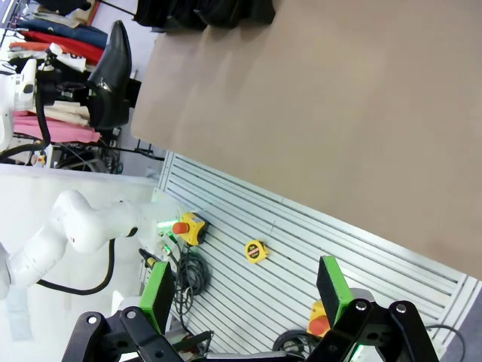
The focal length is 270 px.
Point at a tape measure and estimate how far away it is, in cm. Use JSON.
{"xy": [254, 251], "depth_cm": 71.4}
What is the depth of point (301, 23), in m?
0.517
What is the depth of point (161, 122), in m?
0.803
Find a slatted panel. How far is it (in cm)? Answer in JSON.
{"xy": [300, 227], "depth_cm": 65.6}
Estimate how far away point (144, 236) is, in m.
0.850
